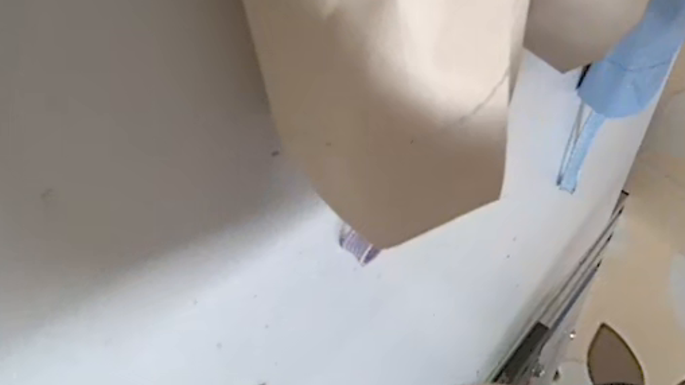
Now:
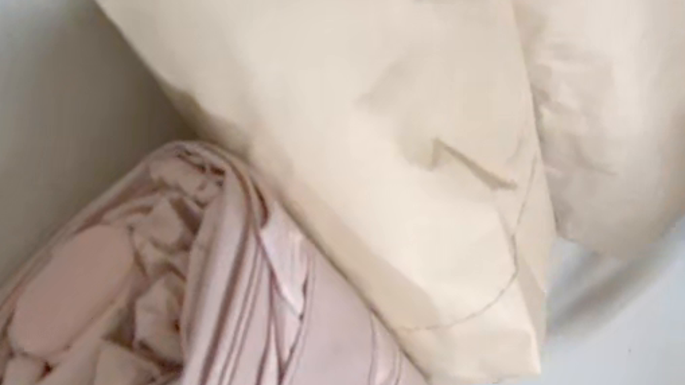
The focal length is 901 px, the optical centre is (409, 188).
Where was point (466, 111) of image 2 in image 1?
out of view
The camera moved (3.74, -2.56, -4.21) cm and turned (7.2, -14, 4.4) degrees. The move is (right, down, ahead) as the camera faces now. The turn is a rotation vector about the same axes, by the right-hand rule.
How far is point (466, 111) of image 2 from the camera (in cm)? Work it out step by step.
In image 1: out of view, so can't triangulate
Estimated depth ≈ 17.4 cm
